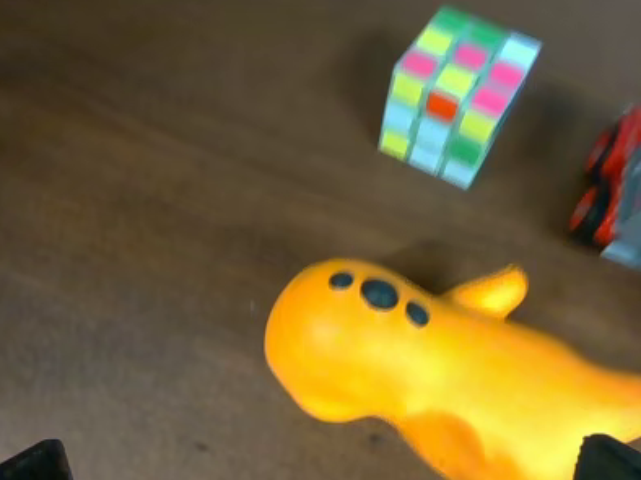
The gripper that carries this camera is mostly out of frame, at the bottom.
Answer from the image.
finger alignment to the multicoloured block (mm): right 65 / up 53
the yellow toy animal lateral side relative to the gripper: right
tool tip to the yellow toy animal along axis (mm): 81
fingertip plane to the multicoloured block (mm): 205
